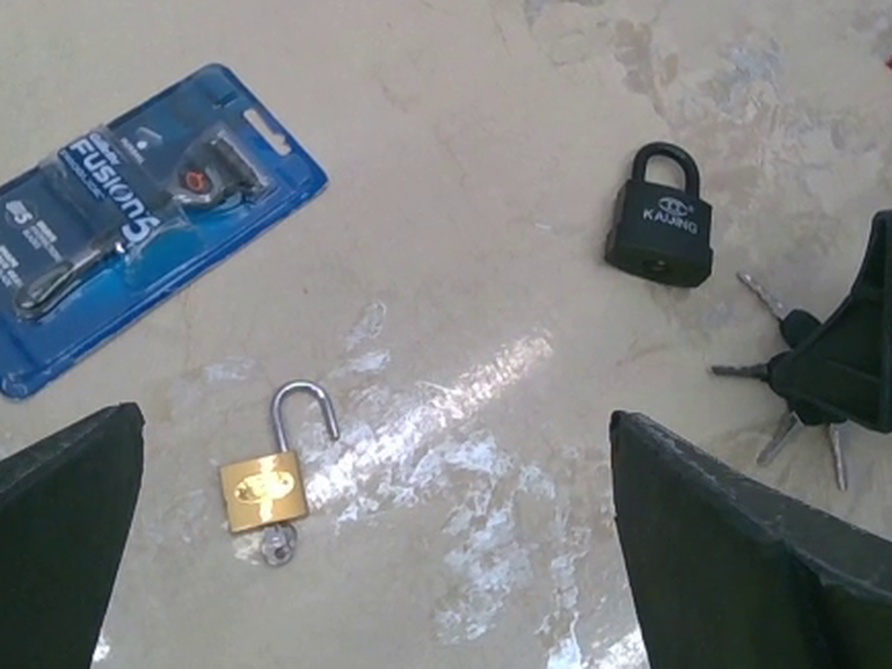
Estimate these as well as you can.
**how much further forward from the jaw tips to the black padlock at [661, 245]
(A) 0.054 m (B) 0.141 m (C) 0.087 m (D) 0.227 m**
D

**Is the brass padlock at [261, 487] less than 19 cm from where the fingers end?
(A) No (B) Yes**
A

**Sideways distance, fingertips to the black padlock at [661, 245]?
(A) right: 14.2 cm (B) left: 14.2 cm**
A

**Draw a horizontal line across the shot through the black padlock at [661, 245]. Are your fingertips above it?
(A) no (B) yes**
A

